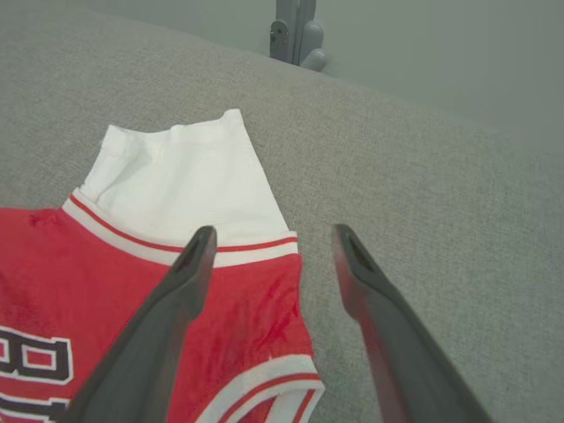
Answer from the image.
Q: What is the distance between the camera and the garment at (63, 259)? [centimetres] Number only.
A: 17.0
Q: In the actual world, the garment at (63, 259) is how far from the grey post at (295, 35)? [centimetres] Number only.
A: 49.4
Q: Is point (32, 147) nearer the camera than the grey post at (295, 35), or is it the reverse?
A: point (32, 147)
